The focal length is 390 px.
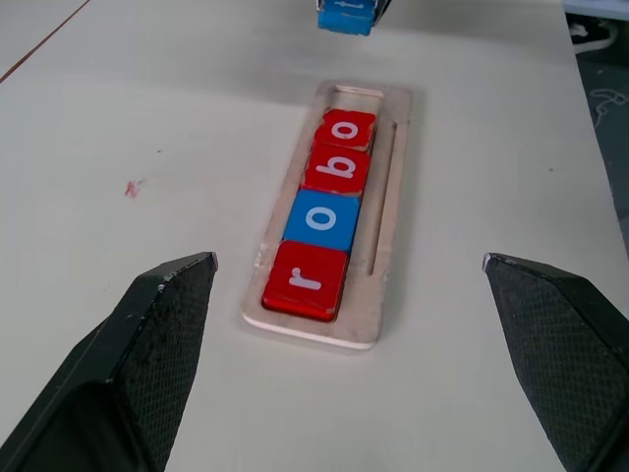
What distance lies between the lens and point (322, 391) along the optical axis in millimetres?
150

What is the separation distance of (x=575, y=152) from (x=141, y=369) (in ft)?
0.820

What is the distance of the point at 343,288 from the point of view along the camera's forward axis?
16.8 centimetres

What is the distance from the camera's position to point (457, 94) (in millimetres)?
251

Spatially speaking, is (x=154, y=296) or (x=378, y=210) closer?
(x=154, y=296)

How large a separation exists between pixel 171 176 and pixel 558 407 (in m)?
0.196

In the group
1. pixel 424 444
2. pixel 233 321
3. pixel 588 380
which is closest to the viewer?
pixel 588 380

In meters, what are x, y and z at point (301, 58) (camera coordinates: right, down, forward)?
(-0.010, -0.125, 0.271)

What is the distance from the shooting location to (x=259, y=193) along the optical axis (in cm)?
20.5

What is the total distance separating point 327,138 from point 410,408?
0.139m

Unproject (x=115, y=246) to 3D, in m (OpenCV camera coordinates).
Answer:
(-0.095, 0.005, 0.184)

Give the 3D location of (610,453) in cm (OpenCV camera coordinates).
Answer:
(4.9, 3.6, 6.4)

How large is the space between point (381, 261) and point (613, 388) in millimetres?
116

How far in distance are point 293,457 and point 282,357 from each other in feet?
0.120

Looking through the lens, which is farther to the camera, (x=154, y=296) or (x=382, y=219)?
(x=382, y=219)

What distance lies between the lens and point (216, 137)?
0.227m

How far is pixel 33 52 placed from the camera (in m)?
0.266

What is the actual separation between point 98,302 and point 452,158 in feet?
0.633

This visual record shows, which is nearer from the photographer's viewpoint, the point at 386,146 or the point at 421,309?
the point at 421,309

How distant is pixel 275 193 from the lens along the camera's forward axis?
0.205 meters

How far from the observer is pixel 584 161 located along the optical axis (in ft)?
0.717

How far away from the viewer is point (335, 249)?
0.174 meters

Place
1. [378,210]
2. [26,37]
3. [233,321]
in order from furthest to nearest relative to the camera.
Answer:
[26,37], [378,210], [233,321]
